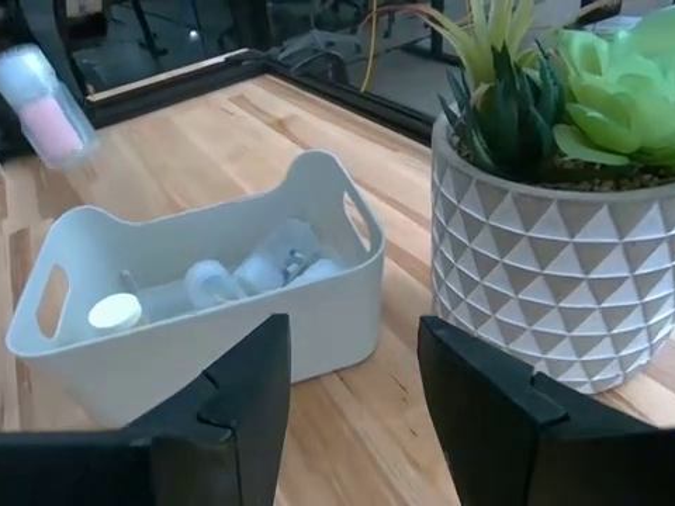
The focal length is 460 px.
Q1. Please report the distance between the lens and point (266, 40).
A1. 309.7 centimetres.

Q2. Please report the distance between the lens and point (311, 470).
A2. 22.8 centimetres.

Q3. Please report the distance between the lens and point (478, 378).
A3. 7.6 centimetres.

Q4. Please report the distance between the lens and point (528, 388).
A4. 7.0 centimetres.

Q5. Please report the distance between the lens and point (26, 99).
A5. 22.4 centimetres.

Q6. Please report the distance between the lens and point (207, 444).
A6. 5.0 centimetres.

